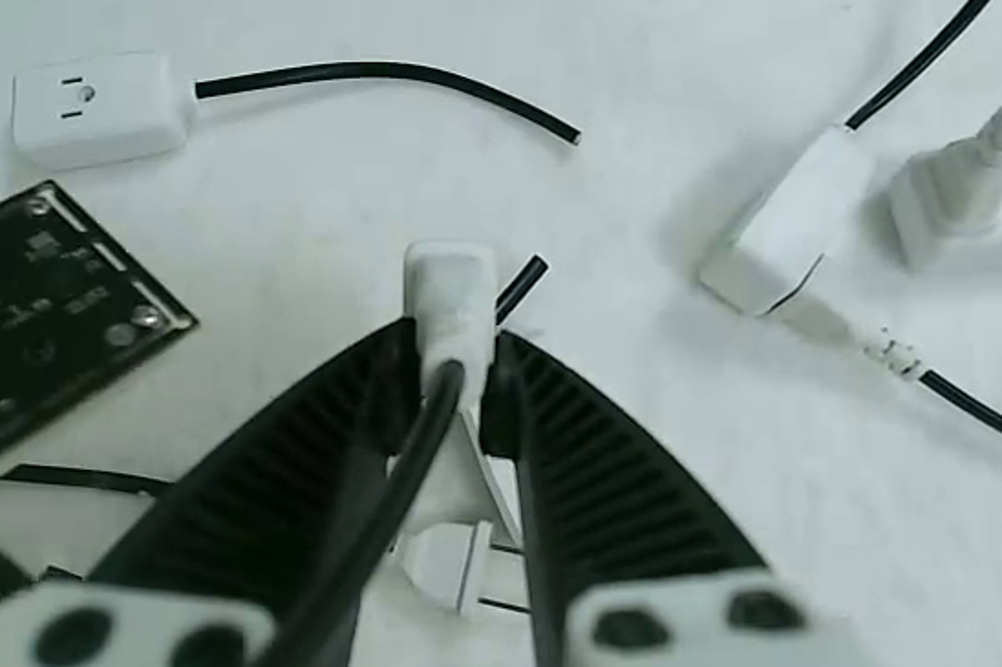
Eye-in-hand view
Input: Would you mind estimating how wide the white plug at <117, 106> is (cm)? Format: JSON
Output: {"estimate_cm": 3.3}
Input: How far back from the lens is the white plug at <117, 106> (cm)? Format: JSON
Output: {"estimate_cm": 26.3}
